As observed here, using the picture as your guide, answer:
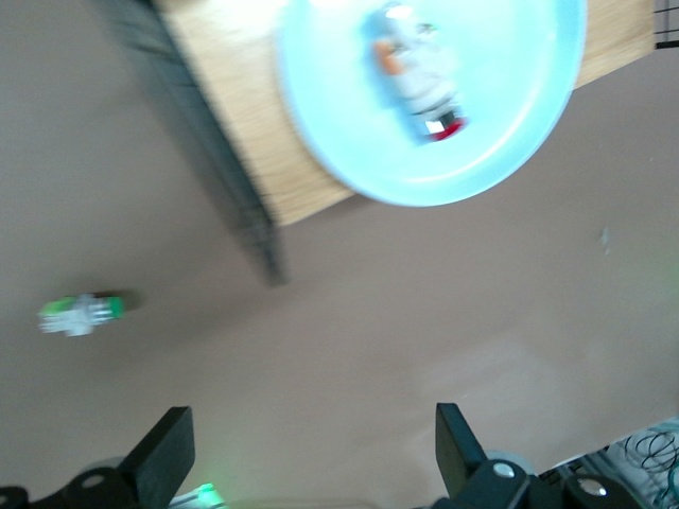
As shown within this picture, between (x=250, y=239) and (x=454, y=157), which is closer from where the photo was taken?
(x=454, y=157)

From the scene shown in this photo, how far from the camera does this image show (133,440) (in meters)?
0.533

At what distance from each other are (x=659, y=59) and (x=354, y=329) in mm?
465

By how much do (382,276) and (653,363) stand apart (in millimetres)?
497

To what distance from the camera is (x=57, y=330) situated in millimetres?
417

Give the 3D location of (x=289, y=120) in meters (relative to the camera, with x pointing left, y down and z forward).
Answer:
(0.034, -0.088, 0.259)

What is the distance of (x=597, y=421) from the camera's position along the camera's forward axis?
68.8 cm

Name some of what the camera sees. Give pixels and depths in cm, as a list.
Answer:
- plate (510, 128): 28.2 cm

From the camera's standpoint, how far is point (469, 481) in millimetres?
102

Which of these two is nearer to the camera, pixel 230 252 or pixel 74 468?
pixel 230 252

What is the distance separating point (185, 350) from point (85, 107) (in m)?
0.280

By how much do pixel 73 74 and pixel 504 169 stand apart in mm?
374

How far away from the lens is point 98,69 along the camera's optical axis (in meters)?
0.364

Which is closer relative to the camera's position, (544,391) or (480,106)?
(480,106)

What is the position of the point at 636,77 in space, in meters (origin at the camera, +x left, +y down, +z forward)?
(-0.331, -0.204, 0.460)

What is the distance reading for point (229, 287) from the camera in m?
0.471

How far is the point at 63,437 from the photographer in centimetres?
51.3

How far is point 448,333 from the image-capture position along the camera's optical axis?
21.82 inches
